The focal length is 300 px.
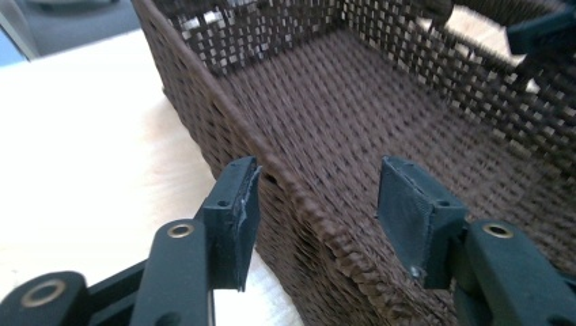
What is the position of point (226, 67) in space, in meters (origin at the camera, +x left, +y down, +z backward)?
(0.068, -0.106, -0.326)

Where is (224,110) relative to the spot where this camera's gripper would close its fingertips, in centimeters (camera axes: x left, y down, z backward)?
(4.2, -3.3, -3.5)

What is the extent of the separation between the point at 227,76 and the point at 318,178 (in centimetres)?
16.0

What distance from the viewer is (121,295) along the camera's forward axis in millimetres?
64

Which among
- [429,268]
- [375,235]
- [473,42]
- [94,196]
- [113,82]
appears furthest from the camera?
[113,82]

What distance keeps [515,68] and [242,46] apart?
0.27 m

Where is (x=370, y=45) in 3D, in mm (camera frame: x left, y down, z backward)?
(-104, -146, -366)

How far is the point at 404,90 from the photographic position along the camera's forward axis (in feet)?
1.05

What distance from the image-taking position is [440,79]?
31.4 centimetres

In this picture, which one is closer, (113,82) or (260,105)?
(260,105)

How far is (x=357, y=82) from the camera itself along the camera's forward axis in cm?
32.6

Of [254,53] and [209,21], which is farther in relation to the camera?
[254,53]

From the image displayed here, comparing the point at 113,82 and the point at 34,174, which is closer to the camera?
the point at 34,174

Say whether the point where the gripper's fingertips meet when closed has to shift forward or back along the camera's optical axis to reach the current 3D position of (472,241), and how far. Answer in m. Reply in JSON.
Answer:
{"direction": "back", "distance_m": 0.048}

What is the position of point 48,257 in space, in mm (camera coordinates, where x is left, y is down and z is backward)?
(174, 69, -212)

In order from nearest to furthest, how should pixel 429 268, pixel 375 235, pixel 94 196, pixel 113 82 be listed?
pixel 429 268, pixel 375 235, pixel 94 196, pixel 113 82

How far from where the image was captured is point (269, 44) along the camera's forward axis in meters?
0.34

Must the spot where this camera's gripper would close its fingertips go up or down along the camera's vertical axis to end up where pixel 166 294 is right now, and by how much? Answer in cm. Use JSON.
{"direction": "down", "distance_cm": 1.6}

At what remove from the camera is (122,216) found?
0.766 feet

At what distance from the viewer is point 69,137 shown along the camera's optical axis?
27.9cm

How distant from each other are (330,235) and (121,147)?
0.25m

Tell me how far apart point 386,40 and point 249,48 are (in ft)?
0.54

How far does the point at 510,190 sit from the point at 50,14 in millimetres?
2018

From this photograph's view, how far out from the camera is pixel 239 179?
8.6cm

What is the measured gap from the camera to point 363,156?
10.55 inches

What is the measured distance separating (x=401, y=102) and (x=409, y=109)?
11 millimetres

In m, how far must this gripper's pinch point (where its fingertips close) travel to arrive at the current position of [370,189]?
0.15
